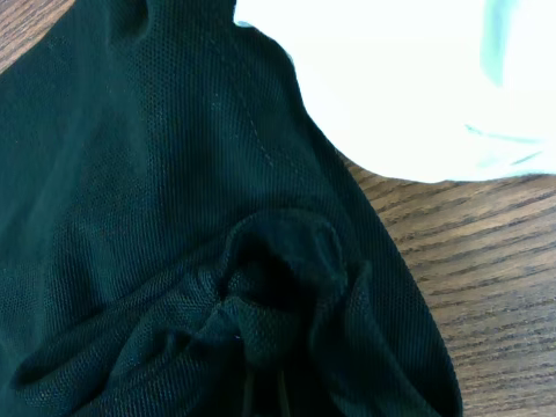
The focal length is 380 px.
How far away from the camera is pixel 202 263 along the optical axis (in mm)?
108

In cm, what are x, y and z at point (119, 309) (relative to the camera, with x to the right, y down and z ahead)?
(-5.0, 3.2, 11.7)

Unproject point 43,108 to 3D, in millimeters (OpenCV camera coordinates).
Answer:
(-82, -35, 129)

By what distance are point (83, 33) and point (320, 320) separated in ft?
0.383

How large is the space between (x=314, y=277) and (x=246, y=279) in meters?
0.019

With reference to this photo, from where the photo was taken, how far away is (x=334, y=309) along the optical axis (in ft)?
0.302

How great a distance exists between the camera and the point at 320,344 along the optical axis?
9.0 centimetres

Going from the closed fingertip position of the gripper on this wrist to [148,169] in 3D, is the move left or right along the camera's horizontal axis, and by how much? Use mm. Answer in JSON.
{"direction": "left", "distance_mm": 36}

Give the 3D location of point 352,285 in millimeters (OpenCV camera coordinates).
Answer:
(19, 19, 94)

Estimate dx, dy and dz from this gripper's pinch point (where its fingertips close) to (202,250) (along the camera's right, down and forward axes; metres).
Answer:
(-0.020, -0.022, 0.013)

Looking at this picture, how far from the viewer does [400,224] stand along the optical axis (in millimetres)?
97

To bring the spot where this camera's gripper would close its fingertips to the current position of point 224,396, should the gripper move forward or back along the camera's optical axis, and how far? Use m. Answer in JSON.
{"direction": "back", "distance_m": 0.034}

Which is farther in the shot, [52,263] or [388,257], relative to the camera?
[52,263]

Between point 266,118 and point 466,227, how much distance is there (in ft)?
0.191

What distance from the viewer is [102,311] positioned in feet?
0.395

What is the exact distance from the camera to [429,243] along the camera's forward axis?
9.5 cm

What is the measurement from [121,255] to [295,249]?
0.183ft

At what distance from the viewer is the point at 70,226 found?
0.120 metres

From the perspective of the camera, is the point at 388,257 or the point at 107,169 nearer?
the point at 388,257

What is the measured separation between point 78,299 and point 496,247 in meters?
0.123

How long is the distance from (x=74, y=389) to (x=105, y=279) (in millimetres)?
35

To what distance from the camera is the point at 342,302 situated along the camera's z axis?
92 mm

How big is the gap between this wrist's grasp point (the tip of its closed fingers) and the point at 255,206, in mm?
36

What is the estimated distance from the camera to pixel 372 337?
0.090m

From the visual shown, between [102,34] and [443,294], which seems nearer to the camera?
[443,294]
